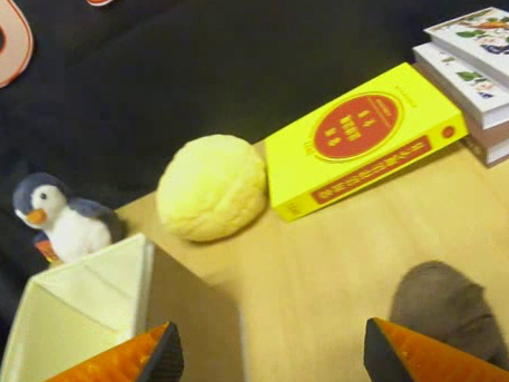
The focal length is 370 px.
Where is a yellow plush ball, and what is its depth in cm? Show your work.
Location: (213, 177)
Endpoints: (158, 188), (265, 188)
Size in the image = 265 - 158 = 107 px
Physical size: about 14.1 cm
Distance = focal length * physical size / size in the image = 370 * 14.1 / 107 = 48.8 cm
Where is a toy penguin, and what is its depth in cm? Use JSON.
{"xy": [79, 227], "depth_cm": 54.7}
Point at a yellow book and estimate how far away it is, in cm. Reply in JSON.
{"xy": [391, 121], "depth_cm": 44.5}
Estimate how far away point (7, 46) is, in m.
0.554
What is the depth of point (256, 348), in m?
0.350
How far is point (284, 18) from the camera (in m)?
0.583
